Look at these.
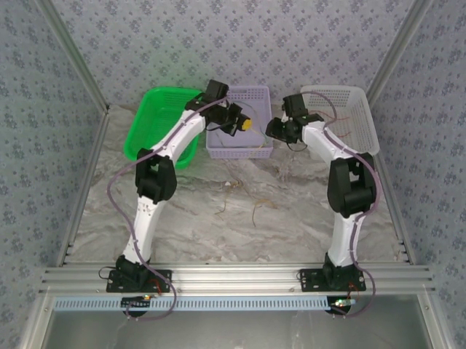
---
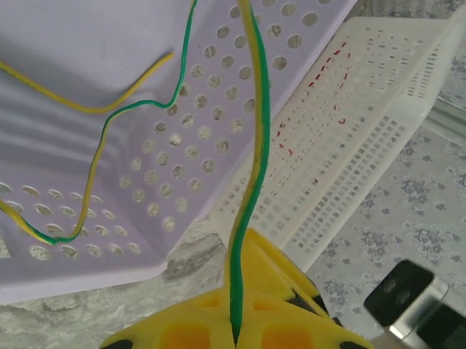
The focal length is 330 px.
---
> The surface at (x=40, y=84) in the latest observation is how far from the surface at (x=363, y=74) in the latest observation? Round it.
27cm
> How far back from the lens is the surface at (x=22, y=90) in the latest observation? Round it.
16cm
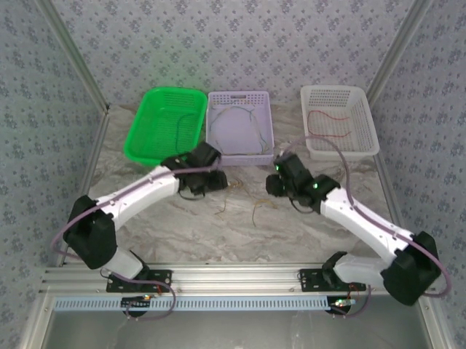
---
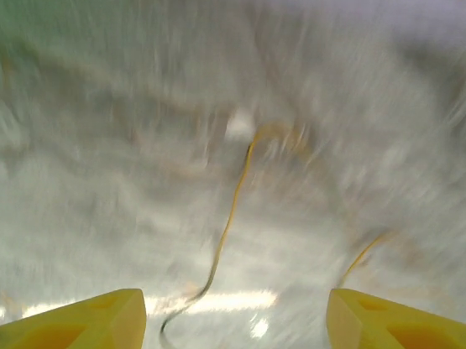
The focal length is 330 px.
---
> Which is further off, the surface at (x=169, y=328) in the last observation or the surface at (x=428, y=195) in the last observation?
the surface at (x=428, y=195) in the last observation
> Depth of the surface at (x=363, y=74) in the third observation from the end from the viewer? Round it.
32cm
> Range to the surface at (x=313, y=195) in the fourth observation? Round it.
24cm
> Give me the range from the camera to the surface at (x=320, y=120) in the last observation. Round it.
24cm
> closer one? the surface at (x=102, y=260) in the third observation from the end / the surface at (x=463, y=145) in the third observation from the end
the surface at (x=102, y=260) in the third observation from the end
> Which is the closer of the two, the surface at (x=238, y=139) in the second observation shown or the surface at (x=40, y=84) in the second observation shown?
the surface at (x=40, y=84) in the second observation shown
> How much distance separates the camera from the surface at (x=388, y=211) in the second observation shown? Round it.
59cm
